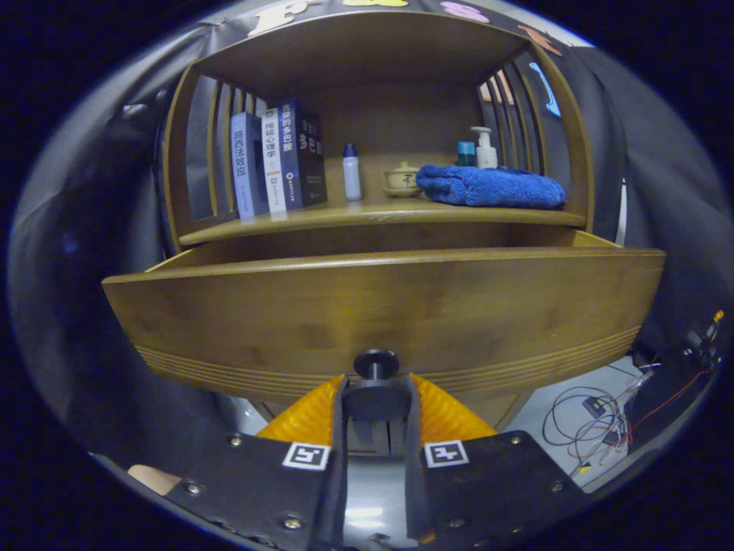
- How far does the camera sit from the small white bottle at pixel [352, 172]?
- 45 centimetres
- The pump bottle at pixel [485, 147] is how far from the camera?
- 41 centimetres
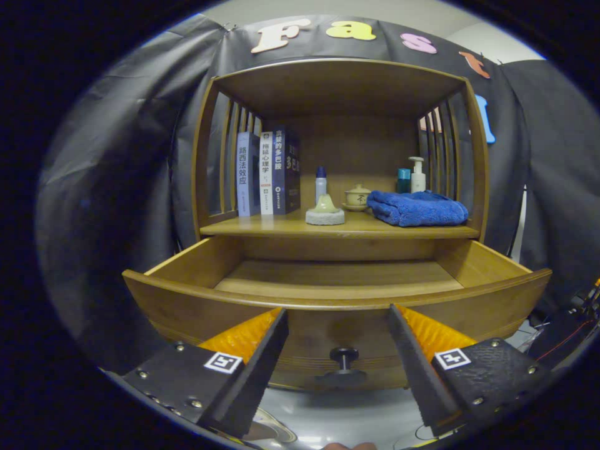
- How far does the camera sit from the spot at [444, 242]?
- 37 centimetres
- The pale stone incense holder at pixel [325, 212] is how far from the camera?
- 37 centimetres
